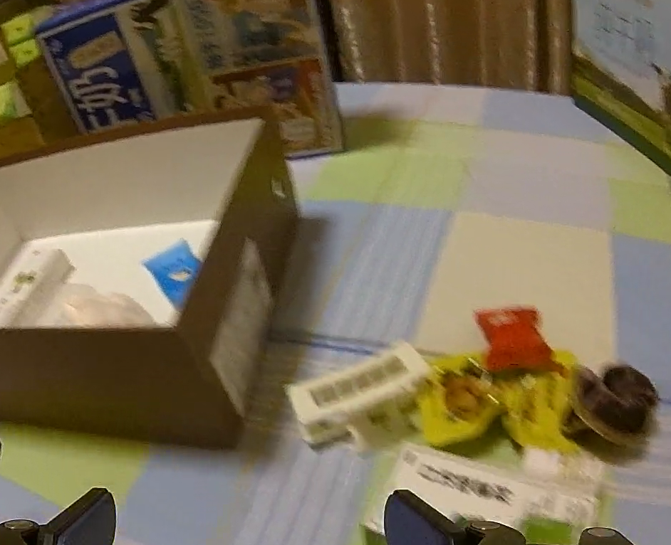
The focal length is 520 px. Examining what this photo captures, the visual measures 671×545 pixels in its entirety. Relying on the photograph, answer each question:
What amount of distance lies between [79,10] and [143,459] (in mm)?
425

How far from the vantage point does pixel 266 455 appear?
31.2 centimetres

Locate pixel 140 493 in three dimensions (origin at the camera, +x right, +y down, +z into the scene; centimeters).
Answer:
(-12.1, 13.7, 29.8)

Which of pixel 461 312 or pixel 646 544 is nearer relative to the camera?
pixel 646 544

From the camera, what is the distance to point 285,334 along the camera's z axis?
387 mm

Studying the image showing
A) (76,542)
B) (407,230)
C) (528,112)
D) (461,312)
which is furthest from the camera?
(528,112)

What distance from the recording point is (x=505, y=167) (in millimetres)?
519

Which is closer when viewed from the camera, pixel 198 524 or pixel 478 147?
pixel 198 524

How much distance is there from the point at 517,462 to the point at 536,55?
135.2 cm

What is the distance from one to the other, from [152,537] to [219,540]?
0.140 feet

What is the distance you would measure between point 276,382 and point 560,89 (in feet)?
4.413

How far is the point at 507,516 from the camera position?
233 mm

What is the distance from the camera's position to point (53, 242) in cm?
53.6

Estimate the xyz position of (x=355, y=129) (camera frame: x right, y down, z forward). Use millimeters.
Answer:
(27, -168, 613)

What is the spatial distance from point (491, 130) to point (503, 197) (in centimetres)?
13.7

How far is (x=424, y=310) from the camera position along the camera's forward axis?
0.388 metres

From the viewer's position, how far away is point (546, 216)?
0.455 metres

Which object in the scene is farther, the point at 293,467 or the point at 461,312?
the point at 461,312

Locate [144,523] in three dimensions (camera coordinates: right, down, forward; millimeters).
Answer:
(-113, 150, 281)

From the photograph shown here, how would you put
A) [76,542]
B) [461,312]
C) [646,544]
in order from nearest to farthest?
[76,542] → [646,544] → [461,312]

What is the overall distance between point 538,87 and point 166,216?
4.183ft

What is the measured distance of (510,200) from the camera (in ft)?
1.565

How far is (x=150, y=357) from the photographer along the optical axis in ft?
0.850
